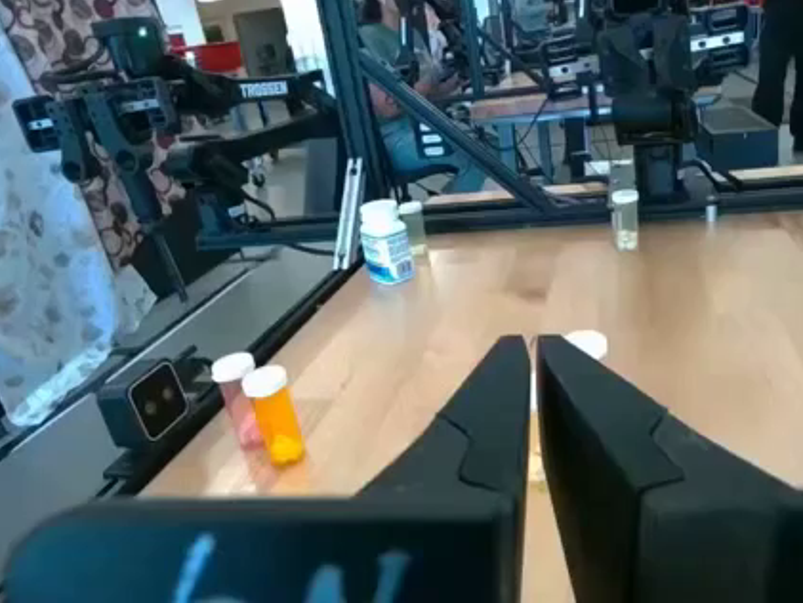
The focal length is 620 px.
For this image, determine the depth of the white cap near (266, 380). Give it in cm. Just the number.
37.6

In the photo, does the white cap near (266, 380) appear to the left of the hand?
yes

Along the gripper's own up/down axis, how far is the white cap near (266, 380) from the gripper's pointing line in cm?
down by 14.4

